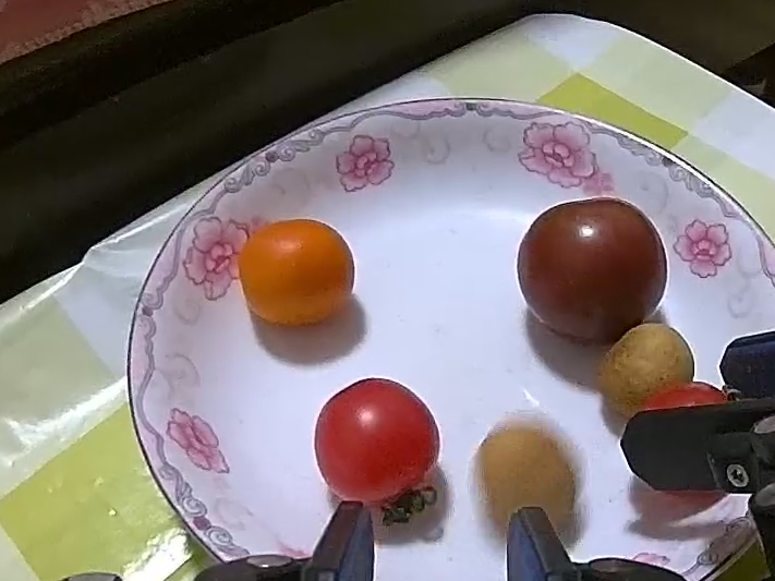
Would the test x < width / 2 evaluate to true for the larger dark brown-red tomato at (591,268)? no
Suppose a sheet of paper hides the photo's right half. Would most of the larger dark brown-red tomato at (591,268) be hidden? yes
